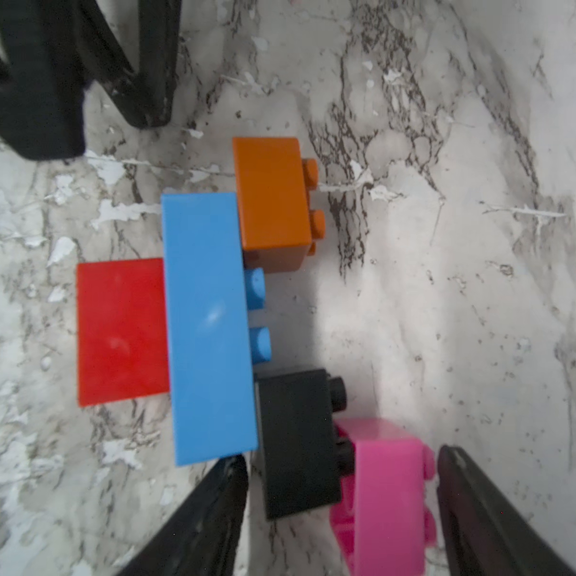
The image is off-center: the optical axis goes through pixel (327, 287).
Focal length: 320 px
**What is the position of the blue bar expressed in the camera frame? Axes: x right, y down, z forward. Answer in centimeters.**
(-3.2, 0.9, 8.0)

